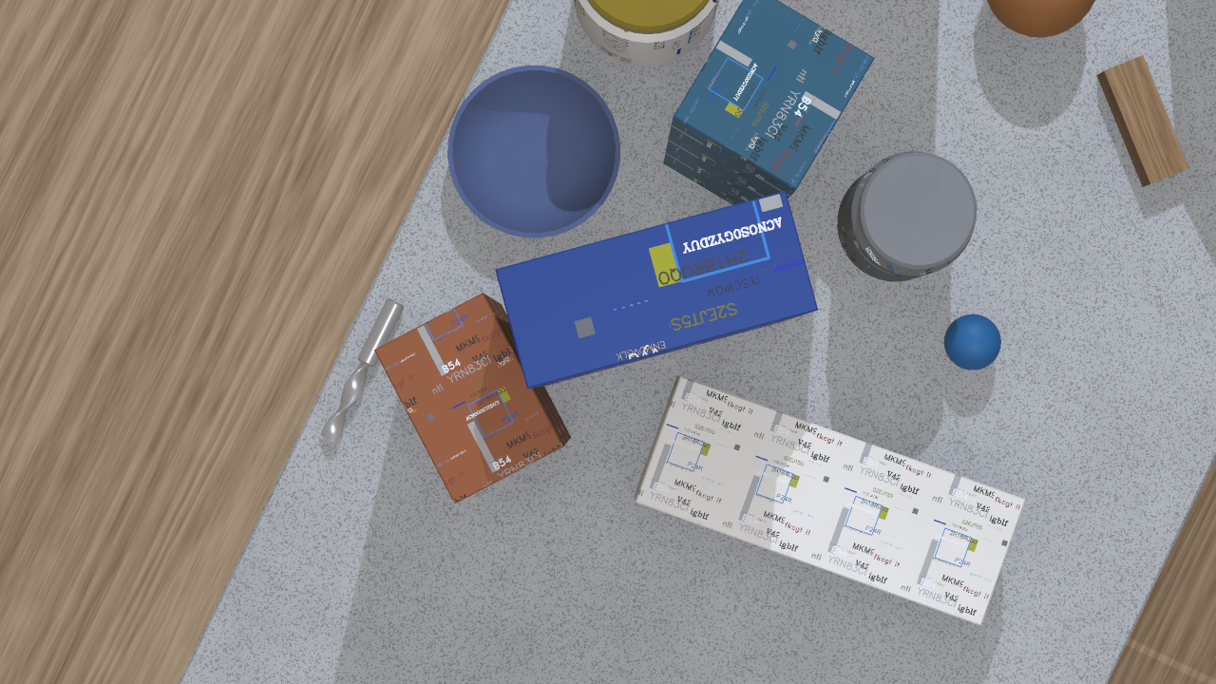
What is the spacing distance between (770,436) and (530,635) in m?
0.198

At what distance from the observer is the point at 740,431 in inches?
43.45

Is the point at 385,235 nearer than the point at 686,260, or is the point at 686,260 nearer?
the point at 686,260

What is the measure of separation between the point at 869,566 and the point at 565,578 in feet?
0.616

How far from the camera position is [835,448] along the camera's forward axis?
3.619ft

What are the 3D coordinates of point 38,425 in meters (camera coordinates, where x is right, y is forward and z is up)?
(-0.557, 1.897, -0.081)

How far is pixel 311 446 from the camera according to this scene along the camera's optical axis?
1173 millimetres

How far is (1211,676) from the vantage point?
1886 millimetres

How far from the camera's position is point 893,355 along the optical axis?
1.172 meters

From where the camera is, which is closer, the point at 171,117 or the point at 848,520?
the point at 848,520

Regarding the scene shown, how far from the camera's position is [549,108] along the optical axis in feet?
3.840

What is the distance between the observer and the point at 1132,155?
116.6 centimetres

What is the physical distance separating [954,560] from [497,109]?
37.9cm

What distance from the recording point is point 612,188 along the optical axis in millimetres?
1149

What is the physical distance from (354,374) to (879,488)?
318mm

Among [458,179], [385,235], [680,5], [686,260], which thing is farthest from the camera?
[385,235]

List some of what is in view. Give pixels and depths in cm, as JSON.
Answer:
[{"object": "jar", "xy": [907, 217], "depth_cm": 107.5}, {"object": "bowl", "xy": [534, 151], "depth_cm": 117.1}]

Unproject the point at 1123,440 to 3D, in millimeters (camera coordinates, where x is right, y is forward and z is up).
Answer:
(311, 1170, -59)
